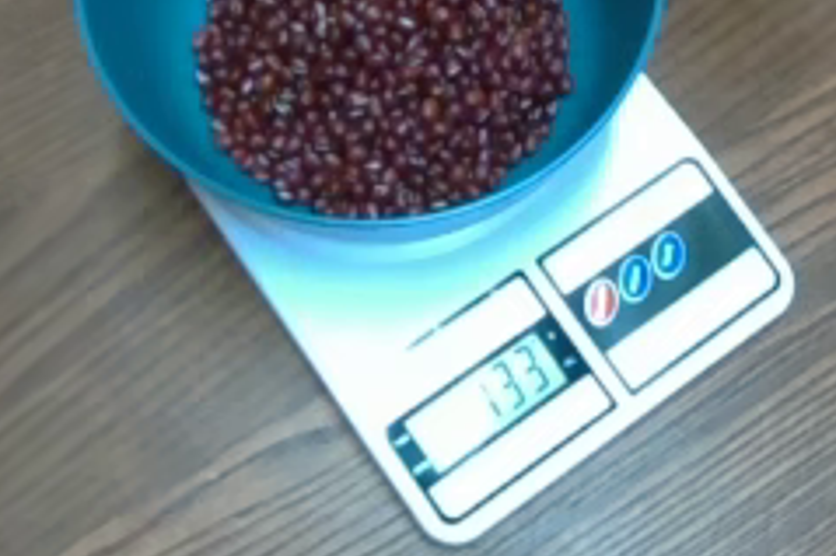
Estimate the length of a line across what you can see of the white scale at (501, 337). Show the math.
True size ≈ 15.1 cm
Opposite edges: (322, 380), (683, 127)
Size in the image = √((683 − 322)² + (380 − 127)²) = 441 px
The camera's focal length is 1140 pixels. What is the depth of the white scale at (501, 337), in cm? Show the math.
Distance = focal length × true size / size in the image = 1140 × 15.1 / 441 = 39.0 cm
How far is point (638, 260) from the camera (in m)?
0.39
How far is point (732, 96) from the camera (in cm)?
43.0
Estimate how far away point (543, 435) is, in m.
0.37
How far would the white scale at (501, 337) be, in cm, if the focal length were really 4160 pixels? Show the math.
Distance = focal length × true size / size in the image = 4160 × 15.1 / 441 = 142.4 cm
